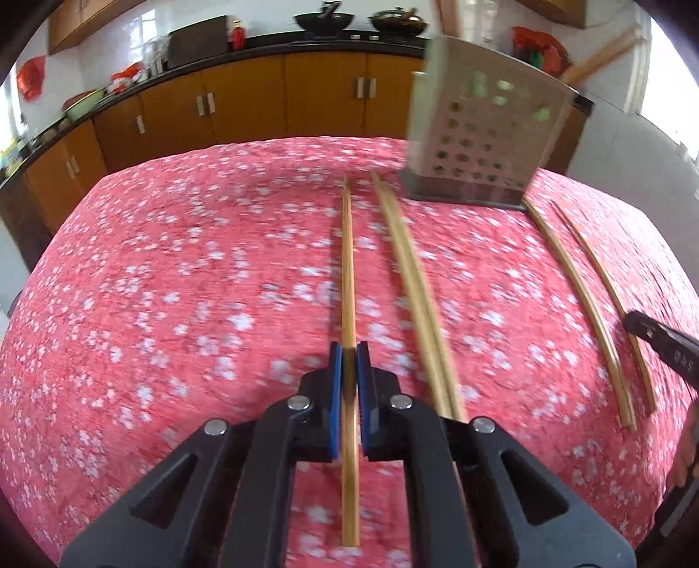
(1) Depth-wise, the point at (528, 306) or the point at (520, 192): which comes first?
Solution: point at (528, 306)
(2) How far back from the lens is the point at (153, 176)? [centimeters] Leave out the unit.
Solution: 25.4
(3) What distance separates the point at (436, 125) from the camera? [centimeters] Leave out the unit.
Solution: 17.0
